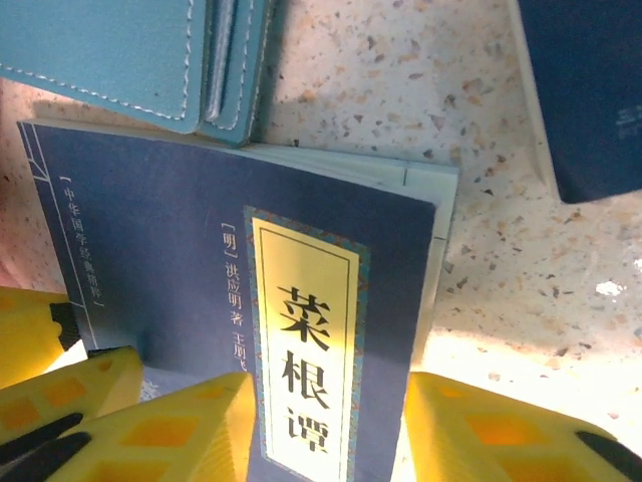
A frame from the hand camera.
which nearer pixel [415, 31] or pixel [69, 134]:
pixel [415, 31]
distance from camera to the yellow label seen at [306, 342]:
107 millimetres
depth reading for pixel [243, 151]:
94 millimetres
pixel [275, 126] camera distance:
97 millimetres
